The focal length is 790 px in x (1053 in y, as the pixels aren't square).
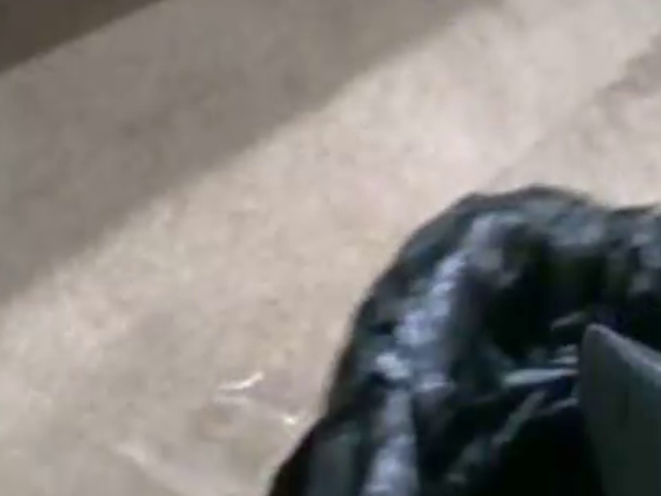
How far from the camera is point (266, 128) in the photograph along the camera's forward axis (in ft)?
2.238

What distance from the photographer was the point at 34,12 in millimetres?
650

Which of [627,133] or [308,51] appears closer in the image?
[308,51]

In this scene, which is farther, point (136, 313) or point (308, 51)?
point (308, 51)

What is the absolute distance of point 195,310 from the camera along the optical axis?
548 mm

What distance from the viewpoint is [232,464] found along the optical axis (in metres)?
0.492

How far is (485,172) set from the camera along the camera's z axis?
2.529ft

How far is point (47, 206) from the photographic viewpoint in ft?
1.797

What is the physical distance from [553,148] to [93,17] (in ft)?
1.494

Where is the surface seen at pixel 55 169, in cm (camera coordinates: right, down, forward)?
(-20.2, -4.4, 56.9)

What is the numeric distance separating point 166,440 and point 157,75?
275 millimetres

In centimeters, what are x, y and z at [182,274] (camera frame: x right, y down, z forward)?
(-10.6, 1.4, 56.0)

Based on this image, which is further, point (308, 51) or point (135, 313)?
point (308, 51)

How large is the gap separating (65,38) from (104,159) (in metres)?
0.109

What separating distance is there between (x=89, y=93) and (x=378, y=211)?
0.812ft

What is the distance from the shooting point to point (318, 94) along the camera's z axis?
0.736 metres

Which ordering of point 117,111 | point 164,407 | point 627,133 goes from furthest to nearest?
point 627,133 → point 117,111 → point 164,407

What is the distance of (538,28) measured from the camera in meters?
0.952

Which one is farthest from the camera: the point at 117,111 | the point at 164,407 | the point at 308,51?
the point at 308,51

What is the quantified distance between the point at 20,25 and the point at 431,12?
0.441 metres

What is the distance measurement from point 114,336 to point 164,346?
1.33 inches

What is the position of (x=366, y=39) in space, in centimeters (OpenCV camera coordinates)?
(3.3, -15.3, 81.3)

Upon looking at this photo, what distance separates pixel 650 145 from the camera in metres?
0.904
